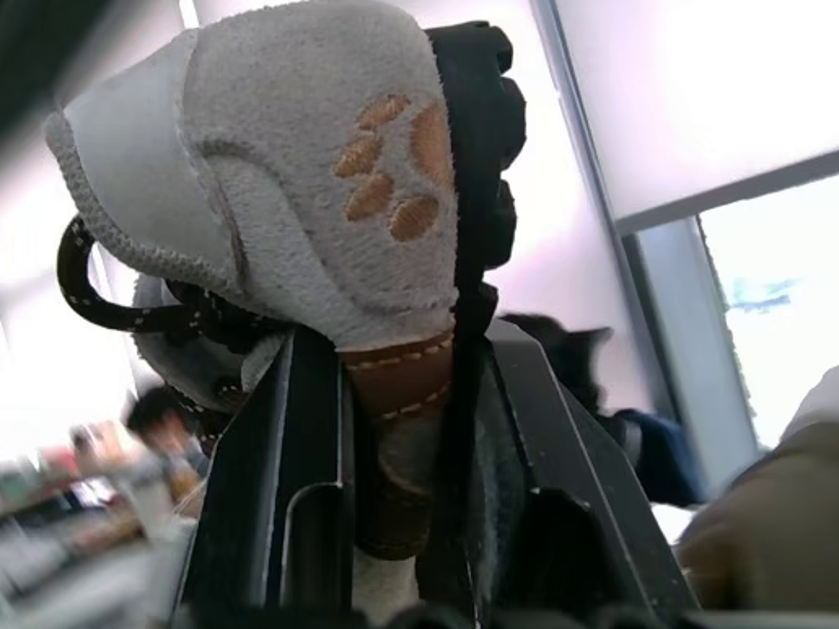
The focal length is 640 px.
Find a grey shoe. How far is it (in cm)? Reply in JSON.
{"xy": [307, 157], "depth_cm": 7.3}
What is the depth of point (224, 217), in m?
0.077
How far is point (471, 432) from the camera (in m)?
0.075
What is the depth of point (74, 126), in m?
0.086
